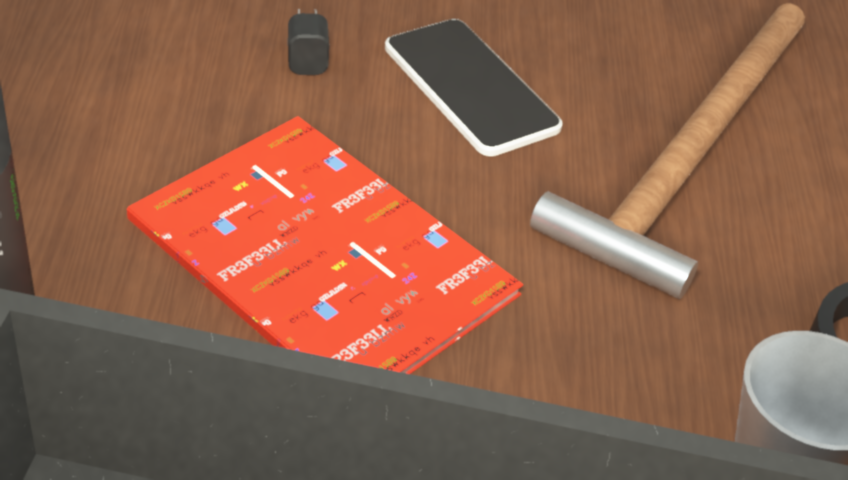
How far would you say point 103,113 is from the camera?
0.970m

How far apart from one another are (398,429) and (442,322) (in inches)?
6.77

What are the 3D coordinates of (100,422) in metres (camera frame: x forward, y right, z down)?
(0.722, -0.171, 0.096)

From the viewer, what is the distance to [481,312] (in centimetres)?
85.1

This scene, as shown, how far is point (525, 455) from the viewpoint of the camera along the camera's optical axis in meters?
0.672

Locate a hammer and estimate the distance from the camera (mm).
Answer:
(667,174), 938 mm

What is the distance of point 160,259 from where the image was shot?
0.873 m

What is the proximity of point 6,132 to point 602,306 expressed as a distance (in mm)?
387

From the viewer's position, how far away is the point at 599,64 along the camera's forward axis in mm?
1064

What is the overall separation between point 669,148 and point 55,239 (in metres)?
0.422

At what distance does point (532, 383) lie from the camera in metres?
0.826

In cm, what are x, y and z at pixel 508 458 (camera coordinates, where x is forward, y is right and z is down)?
(67.6, 4.2, 10.8)

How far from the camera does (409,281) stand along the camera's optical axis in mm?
865

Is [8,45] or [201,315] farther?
[8,45]

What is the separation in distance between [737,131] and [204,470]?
1.630 ft

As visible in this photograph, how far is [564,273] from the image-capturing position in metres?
0.896

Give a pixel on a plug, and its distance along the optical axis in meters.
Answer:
(308, 44), 1.000 meters

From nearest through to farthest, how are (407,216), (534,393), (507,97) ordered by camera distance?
(534,393)
(407,216)
(507,97)

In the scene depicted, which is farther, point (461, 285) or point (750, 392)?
point (461, 285)
